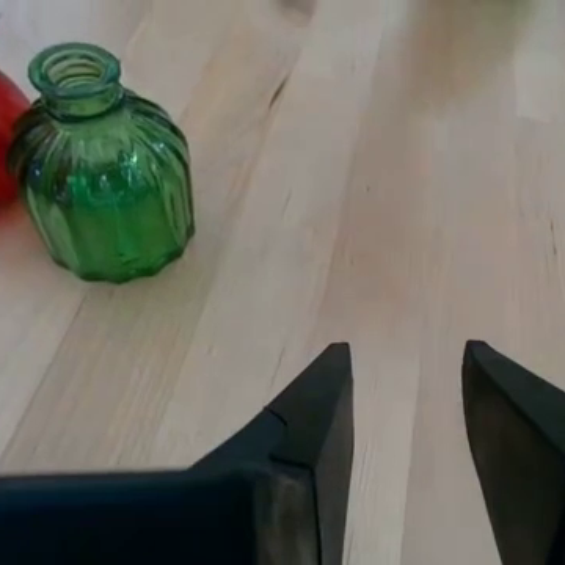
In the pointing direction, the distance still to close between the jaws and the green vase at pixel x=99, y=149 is 3 inches.
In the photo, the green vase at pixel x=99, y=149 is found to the left of the gripper.
